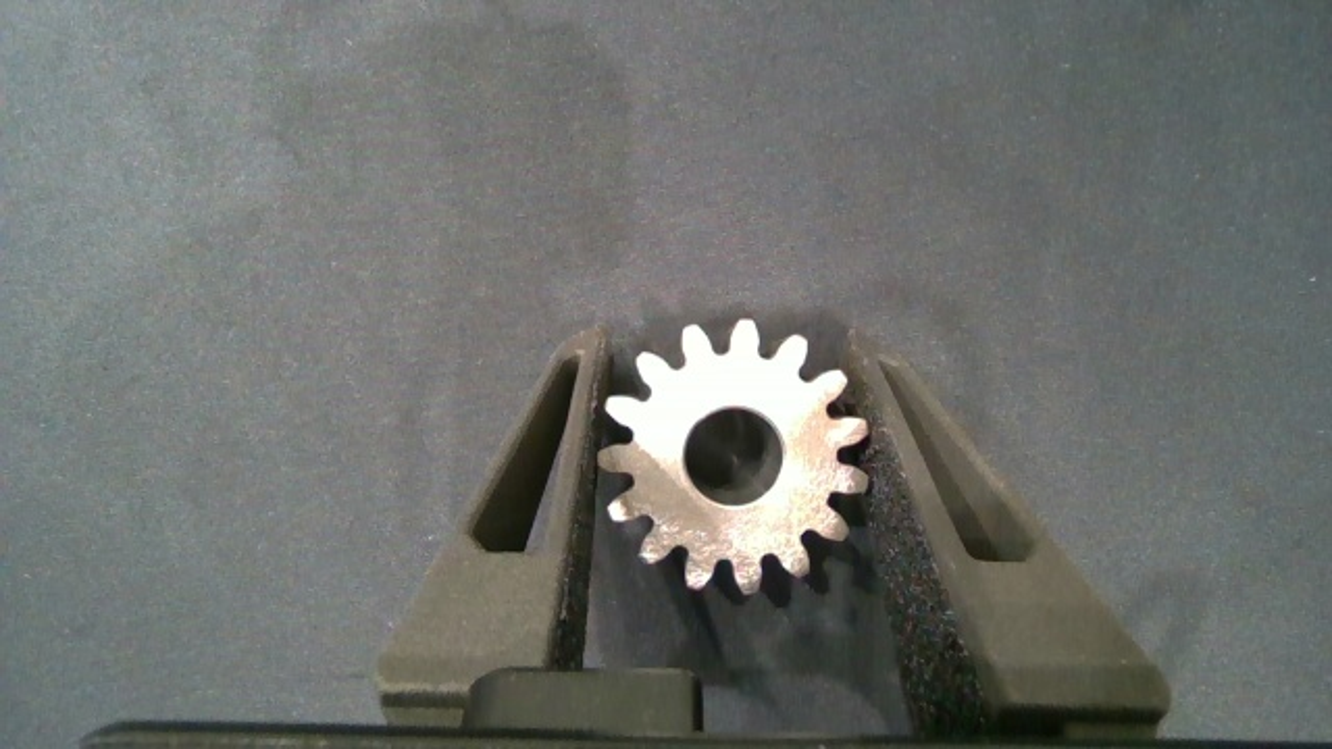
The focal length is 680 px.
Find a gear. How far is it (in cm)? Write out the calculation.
Location: (771, 492)
Edge pixels: (733, 329), (733, 573)
Apparent span = 573 - 329 = 244 px
True span: about 3.7 cm
Depth = focal length * true span / apparent span = 680 * 3.7 / 244 = 10.3 cm
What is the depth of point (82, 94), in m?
0.13
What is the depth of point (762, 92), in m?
0.13
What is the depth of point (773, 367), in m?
0.10
